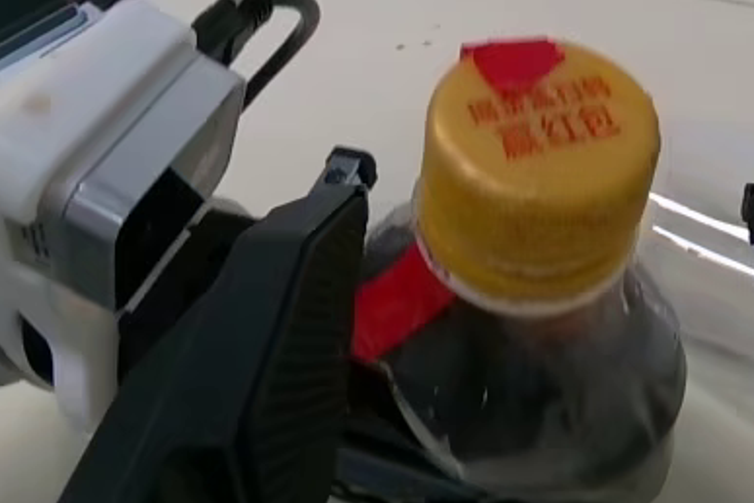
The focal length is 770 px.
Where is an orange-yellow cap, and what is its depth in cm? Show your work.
Location: (540, 151)
Opposite edges: (519, 312), (555, 43)
Span in pixels = √((555 − 519)² + (312 − 43)²) = 271 px
Physical span ≈ 3.5 cm
Distance from the camera = focal length × physical span ÷ span in pixels = 770 × 3.5 ÷ 271 = 9.9 cm
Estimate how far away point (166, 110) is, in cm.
13.9
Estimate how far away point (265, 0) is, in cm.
17.6
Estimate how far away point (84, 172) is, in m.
0.127
